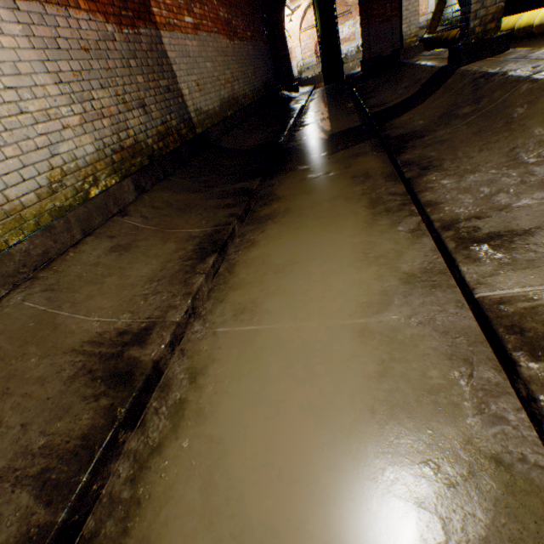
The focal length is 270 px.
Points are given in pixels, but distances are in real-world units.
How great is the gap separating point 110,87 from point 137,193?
130cm

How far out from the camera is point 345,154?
396 cm

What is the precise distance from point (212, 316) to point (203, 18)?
726 cm

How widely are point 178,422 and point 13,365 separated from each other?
3.79ft

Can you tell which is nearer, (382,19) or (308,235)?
(308,235)

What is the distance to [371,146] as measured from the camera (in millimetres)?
3887

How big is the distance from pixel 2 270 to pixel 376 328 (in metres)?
2.65

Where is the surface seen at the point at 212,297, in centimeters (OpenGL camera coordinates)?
(-46, -20, -207)

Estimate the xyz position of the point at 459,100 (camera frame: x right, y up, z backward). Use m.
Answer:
(2.33, 2.13, -3.38)

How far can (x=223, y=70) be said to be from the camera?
6762 mm

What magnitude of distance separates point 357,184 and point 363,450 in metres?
2.60

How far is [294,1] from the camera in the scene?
1859cm

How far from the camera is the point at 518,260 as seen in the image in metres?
1.33

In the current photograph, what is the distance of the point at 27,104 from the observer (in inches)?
95.5

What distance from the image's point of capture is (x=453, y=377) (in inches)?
44.3

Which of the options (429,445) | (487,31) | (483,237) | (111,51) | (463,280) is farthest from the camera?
(487,31)

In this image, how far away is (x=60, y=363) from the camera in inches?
65.1

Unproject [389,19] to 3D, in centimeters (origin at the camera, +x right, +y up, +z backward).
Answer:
(480, 1028, -1109)

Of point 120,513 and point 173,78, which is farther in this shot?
point 173,78

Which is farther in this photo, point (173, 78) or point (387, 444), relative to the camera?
point (173, 78)

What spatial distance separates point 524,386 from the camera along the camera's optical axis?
952 mm

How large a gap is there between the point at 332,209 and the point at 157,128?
3.14 metres

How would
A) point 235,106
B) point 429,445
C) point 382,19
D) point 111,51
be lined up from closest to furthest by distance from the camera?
point 429,445, point 111,51, point 235,106, point 382,19
